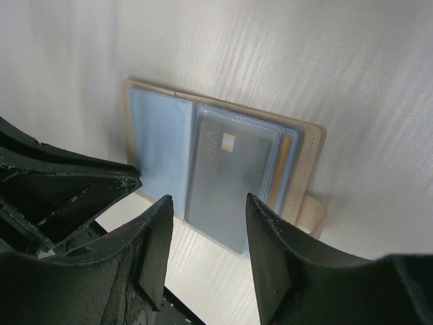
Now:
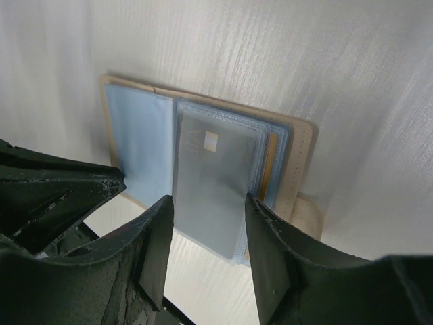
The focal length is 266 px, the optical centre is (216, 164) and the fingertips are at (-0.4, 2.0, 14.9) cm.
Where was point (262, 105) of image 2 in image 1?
[276, 110]
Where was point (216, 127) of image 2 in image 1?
[233, 129]
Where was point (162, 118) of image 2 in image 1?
[182, 120]
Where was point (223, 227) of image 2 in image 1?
[235, 223]
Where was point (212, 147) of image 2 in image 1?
[229, 147]
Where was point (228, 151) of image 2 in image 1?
[244, 151]
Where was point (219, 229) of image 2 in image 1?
[231, 224]
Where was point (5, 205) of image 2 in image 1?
[33, 195]
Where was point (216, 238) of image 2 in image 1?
[228, 233]
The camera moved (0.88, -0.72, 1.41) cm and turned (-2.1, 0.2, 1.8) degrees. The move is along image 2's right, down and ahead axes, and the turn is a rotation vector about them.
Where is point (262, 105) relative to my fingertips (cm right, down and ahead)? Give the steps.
Same point in image 1: (276, 110)
Lens distortion: small, but the point shifts too little to triangulate reliably
Depth by eye ≈ 13.9 cm
Right of the camera = (x − centre x) × depth / focal length = (262 − 216) × 13.9 / 266 = 2.4 cm
Down from the camera = (y − centre y) × depth / focal length = (105 − 164) × 13.9 / 266 = -3.1 cm
Offset = (right, down, depth) − fingertips = (2.4, -3.1, 13.9) − (-0.4, 2.0, 14.9) = (2.8, -5.1, -1.0) cm
Is that point where the fingertips would close? no
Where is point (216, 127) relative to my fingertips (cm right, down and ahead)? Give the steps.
Same point in image 1: (233, 129)
Lens distortion: small
With the camera's turn undone = (233, 129) rotated by (2.1, -0.2, -1.8) degrees = (231, 119)
Disparity in x = 231 − 216 = 15 px
Pixels from centre = 231 − 216 = 15 px
Depth = (focal length × move right − pixels from centre × move ahead) / disparity = (266 × 0.88 − 15 × 1.41) / 15 = (234.08 − 21.15) / 15 = 212.93 / 15 = 14.2 cm
Right of the camera = (x − centre x) × depth / focal length = (216 − 216) × 14.2 / 266 = 0.0 cm
Down from the camera = (y − centre y) × depth / focal length = (127 − 164) × 14.2 / 266 = -2.0 cm
Offset = (right, down, depth) − fingertips = (0.0, -2.0, 14.2) − (-0.4, 2.0, 14.9) = (0.4, -4.0, -0.7) cm
Is that point where the fingertips would close? no
